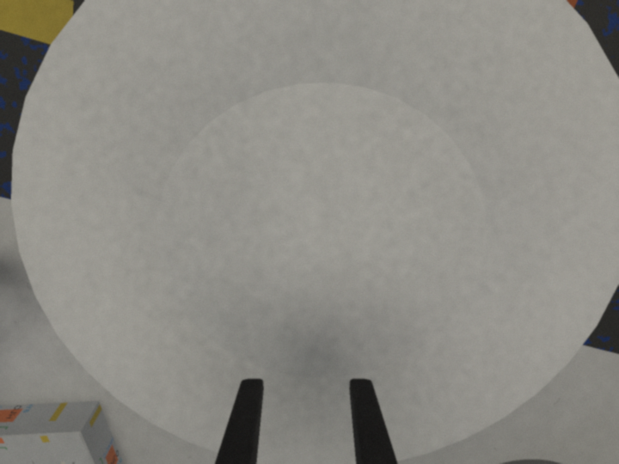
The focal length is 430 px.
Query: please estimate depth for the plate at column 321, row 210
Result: 18.1 cm
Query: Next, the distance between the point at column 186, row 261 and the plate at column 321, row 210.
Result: 6.5 cm
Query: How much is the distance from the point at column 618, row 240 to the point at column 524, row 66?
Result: 8.2 cm
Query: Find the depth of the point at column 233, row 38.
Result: 14.8 cm
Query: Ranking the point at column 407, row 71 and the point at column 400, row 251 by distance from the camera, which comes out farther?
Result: the point at column 400, row 251
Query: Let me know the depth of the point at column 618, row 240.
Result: 17.2 cm
